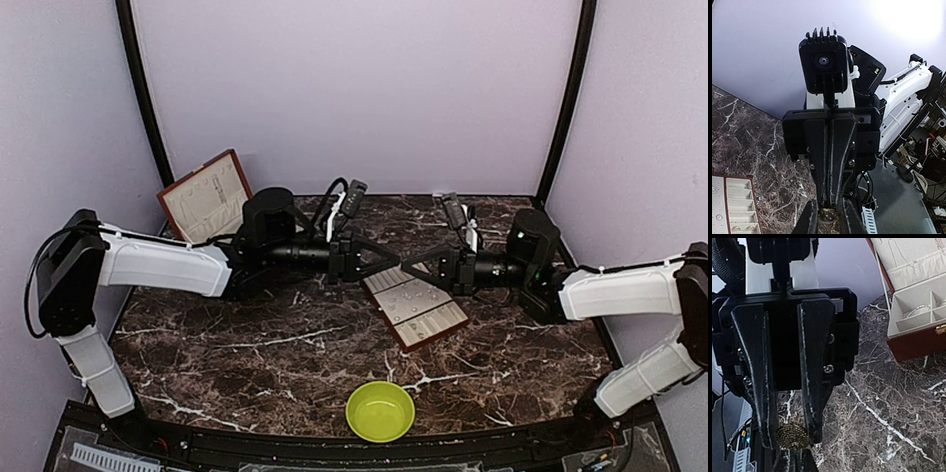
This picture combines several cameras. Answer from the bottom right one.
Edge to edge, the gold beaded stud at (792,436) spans 1.3 cm.
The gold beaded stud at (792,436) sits 9.5 cm from the camera.
